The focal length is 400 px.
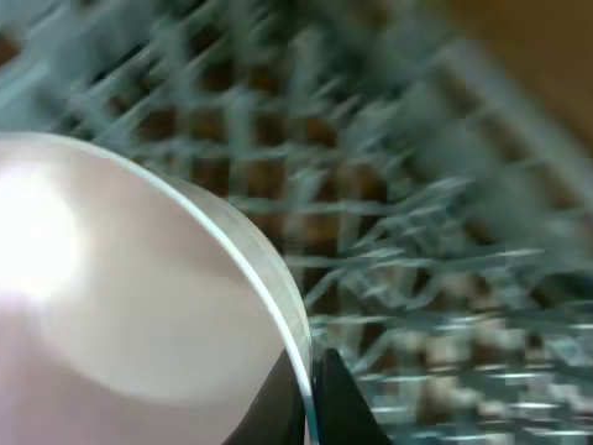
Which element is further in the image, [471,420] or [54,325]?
[471,420]

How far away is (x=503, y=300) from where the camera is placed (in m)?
0.274

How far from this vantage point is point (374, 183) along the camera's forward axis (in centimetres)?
27.5

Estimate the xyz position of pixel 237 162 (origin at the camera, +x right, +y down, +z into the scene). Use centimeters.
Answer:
(-3.9, -4.0, 26.9)

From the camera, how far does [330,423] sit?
60mm

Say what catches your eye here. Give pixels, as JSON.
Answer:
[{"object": "white round bowl", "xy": [73, 284]}]

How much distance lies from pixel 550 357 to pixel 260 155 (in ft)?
0.795

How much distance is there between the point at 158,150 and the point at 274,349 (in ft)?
0.623

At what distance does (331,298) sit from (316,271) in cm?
2.0

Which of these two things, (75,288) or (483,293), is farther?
(483,293)

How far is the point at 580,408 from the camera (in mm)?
267

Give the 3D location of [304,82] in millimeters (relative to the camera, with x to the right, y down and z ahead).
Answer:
(6, -97, 278)

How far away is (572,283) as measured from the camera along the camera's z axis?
0.276 metres

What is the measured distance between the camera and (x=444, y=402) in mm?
261

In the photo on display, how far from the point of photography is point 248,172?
0.882 ft

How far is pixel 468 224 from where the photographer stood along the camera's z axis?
0.278 m

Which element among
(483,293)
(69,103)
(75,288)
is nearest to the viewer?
(75,288)

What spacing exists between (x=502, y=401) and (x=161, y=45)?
1.070 ft
